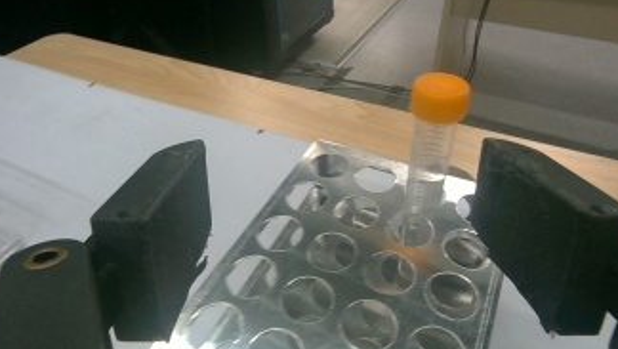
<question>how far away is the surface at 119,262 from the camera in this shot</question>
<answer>Its depth is about 0.070 metres.</answer>
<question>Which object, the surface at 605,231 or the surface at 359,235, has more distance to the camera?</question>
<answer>The surface at 359,235 is farther.</answer>
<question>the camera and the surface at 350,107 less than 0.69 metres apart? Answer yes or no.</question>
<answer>yes</answer>
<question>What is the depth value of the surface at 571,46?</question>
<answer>Close to 1.882 metres.</answer>
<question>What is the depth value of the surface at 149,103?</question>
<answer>About 0.386 metres from the camera.</answer>
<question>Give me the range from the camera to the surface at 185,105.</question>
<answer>0.418 metres, roughly.</answer>
